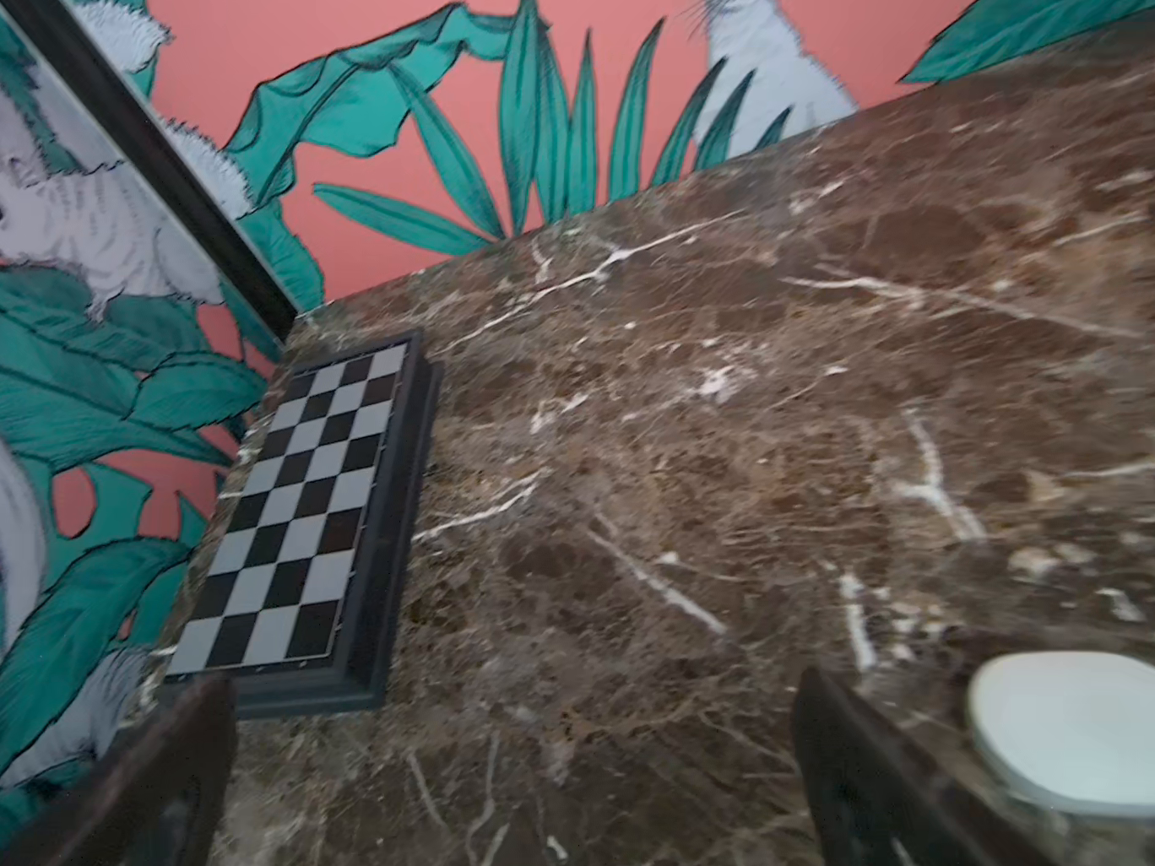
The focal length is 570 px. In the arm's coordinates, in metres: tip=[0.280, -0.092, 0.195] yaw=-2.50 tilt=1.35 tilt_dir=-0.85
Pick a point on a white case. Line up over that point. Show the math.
White case: at (1103, 740)
Spot straight below the gripper: below the image
Error right in the image ≈ 0.144 m
Error up in the image ≈ 0.025 m
Image right, in the arm's axes = (cos(yaw), sin(yaw)) = (cos(-2.50), sin(-2.50)) = (-0.801, -0.598)
Image up, in the arm's axes = (-sin(yaw), cos(yaw)) = (0.598, -0.801)
Move = error right * image right + error up * image up = 0.144 * (-0.801, -0.598) + 0.025 * (0.598, -0.801) = (-0.100, -0.106) m
Goal = tip + move = (0.280, -0.092) + (-0.100, -0.106) = (0.180, -0.198) m
Distance to move = sqrt((-0.100)^2 + (-0.106)^2) = 0.146 m
Lined up before moving (within 0.02 m)? 0.146 >= 0.02, so no
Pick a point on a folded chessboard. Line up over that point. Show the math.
Folded chessboard: at (300, 516)
Spot straight below the gripper: below the image
Error right in the image ≈ -0.186 m
Error up in the image ≈ 0.187 m
Image right, in the arm's axes = (cos(yaw), sin(yaw)) = (cos(-2.50), sin(-2.50)) = (-0.801, -0.598)
Image up, in the arm's axes = (-sin(yaw), cos(yaw)) = (0.598, -0.801)
Move = error right * image right + error up * image up = -0.186 * (-0.801, -0.598) + 0.187 * (0.598, -0.801) = (0.261, -0.039) m
Goal = tip + move = (0.280, -0.092) + (0.261, -0.039) = (0.541, -0.131) m
Distance to move = sqrt(0.261^2 + (-0.039)^2) = 0.264 m
Lined up before moving (within 0.02 m)? 0.264 >= 0.02, so no
